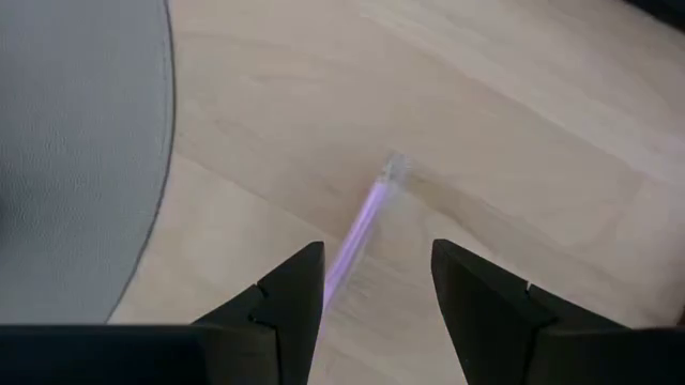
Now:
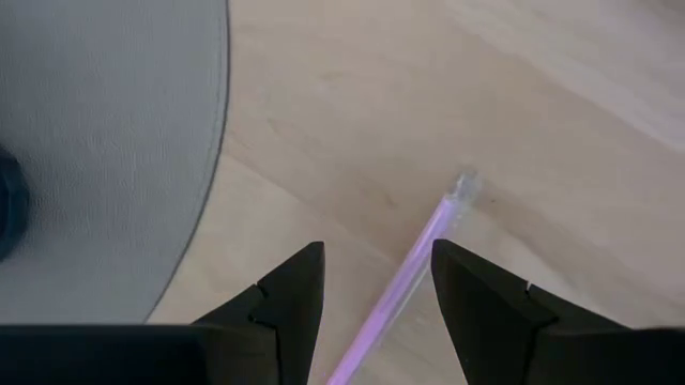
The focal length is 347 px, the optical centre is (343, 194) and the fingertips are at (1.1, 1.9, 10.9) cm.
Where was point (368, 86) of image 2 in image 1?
[302, 84]
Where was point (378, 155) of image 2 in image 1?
[316, 146]
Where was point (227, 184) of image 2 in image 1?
[181, 182]
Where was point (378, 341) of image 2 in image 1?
[327, 311]
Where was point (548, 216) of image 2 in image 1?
[469, 192]
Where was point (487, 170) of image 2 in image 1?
[412, 154]
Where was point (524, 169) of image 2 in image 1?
[445, 151]
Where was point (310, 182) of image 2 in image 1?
[258, 174]
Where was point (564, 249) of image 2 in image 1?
[485, 220]
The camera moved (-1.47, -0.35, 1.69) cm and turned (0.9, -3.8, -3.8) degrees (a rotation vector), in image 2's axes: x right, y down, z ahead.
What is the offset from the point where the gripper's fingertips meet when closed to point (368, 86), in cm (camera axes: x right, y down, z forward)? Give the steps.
In image 1: (302, 84)
Lens distortion: small
Without the rotation = (302, 84) rotated by (-0.9, 3.8, 3.8) degrees = (332, 89)
Parallax in x = 332 - 368 = -36 px
Pixels from centre = 332 - 343 = -11 px
Depth = (focal length × move right - pixels from centre × move ahead) / parallax = (347 × (-1.47) - (-11) × 1.69) / (-36) = (-510.09 - (-18.59)) / (-36) = -491.5 / (-36) = 13.7 cm
Right of the camera = (x - centre x) × depth / focal length = (368 - 343) × 13.7 / 347 = 1.0 cm
Down from the camera = (y - centre y) × depth / focal length = (86 - 194) × 13.7 / 347 = -4.3 cm
From the fingertips = (right, down, depth) - fingertips = (1.0, -4.3, 13.7) - (1.1, 1.9, 10.9) = (-0.1, -6.2, 2.8) cm
Would the fingertips close on that exact spot? no
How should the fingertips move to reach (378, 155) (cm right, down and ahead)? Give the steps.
In image 1: (316, 146)
Lens distortion: small
Without the rotation = (316, 146) rotated by (-0.9, 3.8, 3.8) degrees = (342, 151)
Parallax in x = 342 - 378 = -36 px
Pixels from centre = 342 - 343 = -1 px
Depth = (focal length × move right - pixels from centre × move ahead) / parallax = (347 × (-1.47) - (-1) × 1.69) / (-36) = (-510.09 - (-1.69)) / (-36) = -508.4 / (-36) = 14.1 cm
Right of the camera = (x - centre x) × depth / focal length = (378 - 343) × 14.1 / 347 = 1.4 cm
Down from the camera = (y - centre y) × depth / focal length = (155 - 194) × 14.1 / 347 = -1.6 cm
From the fingertips = (right, down, depth) - fingertips = (1.4, -1.6, 14.1) - (1.1, 1.9, 10.9) = (0.3, -3.5, 3.2) cm
Would the fingertips close on that exact spot? no
